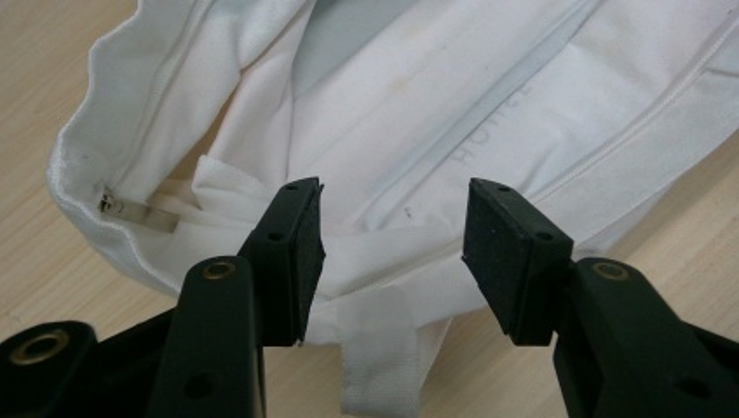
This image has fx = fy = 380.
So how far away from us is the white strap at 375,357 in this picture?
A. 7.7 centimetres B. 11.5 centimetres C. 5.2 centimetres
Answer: B
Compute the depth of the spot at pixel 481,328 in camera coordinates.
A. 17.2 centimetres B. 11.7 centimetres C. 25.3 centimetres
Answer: A
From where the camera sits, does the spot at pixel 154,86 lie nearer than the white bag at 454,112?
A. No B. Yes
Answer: B
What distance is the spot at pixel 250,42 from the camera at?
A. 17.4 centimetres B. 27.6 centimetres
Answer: A
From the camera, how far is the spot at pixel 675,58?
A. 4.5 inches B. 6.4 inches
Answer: B
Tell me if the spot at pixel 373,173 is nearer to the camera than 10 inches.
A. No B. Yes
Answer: B
